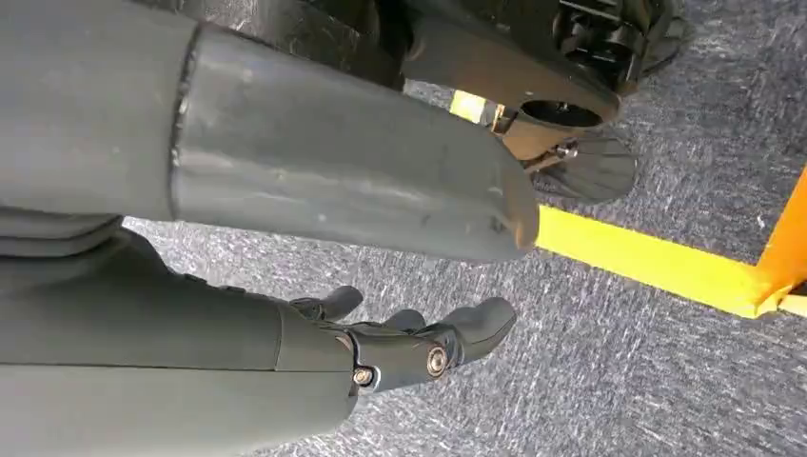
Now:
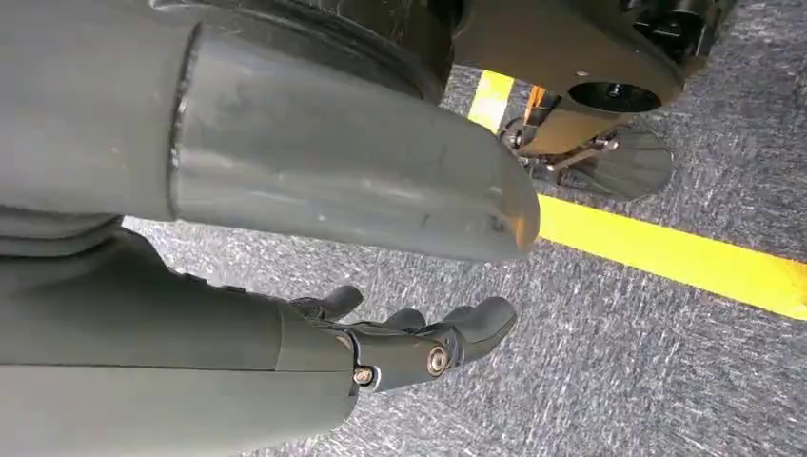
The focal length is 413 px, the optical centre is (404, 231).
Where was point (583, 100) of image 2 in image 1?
[536, 115]
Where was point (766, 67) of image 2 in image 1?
[721, 80]
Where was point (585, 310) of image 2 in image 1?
[554, 309]
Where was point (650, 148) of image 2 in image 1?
[616, 154]
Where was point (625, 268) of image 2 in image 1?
[592, 268]
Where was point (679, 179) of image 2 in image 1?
[642, 184]
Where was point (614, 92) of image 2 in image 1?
[564, 108]
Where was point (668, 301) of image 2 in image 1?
[630, 300]
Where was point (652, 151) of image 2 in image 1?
[617, 158]
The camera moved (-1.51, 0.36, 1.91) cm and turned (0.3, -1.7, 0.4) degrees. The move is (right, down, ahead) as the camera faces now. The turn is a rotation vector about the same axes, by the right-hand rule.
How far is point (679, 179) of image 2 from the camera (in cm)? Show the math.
Match in image 1: (642, 184)
Lens distortion: small
With the camera's turn undone = (642, 184) rotated by (-0.3, 1.7, -0.4) degrees = (658, 184)
Parallax in x = 658 - 679 = -21 px
Pixels from centre = 658 - 404 = 254 px
Depth = (focal length * move right - pixels from centre * move ahead) / parallax = (413 * (-1.51) - 254 * 1.91) / (-21) = (-623.63 - 485.14) / (-21) = -1108.77 / (-21) = 52.8 cm
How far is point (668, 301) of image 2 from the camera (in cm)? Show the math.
Match in image 1: (630, 300)
Lens distortion: small
With the camera's turn undone = (630, 300) rotated by (-0.3, 1.7, -0.4) degrees = (647, 302)
Parallax in x = 647 - 668 = -21 px
Pixels from centre = 647 - 404 = 243 px
Depth = (focal length * move right - pixels from centre * move ahead) / parallax = (413 * (-1.51) - 243 * 1.91) / (-21) = (-623.63 - 464.13) / (-21) = -1087.76 / (-21) = 51.8 cm
